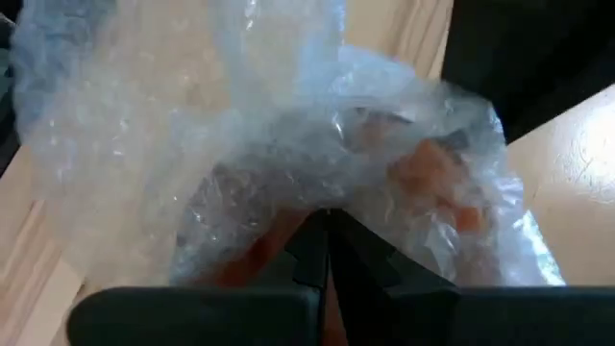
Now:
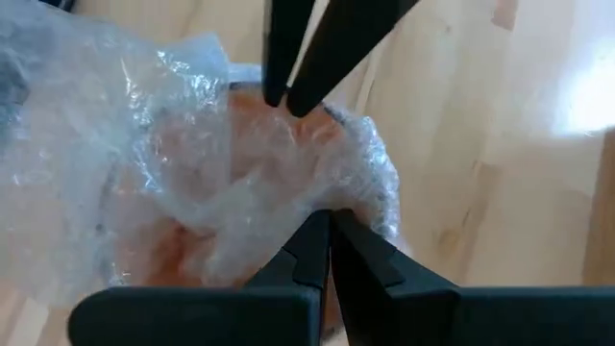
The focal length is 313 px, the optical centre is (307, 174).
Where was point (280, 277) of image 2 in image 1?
on the gripper
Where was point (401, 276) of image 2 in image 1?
on the gripper
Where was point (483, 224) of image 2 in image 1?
hidden
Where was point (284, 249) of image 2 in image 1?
on the gripper
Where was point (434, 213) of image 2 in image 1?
hidden
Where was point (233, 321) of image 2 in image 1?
on the gripper
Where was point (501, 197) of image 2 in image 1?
hidden
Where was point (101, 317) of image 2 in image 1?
on the gripper
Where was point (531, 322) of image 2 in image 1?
on the gripper
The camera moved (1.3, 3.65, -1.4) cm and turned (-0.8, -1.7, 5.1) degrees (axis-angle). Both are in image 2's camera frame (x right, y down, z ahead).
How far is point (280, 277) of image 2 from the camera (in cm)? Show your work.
Same point in image 1: it moves with the camera, so can't triangulate
Estimated depth ≈ 6.1 cm
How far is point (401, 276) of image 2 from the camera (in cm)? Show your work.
Same point in image 1: it moves with the camera, so can't triangulate
Estimated depth ≈ 6.2 cm
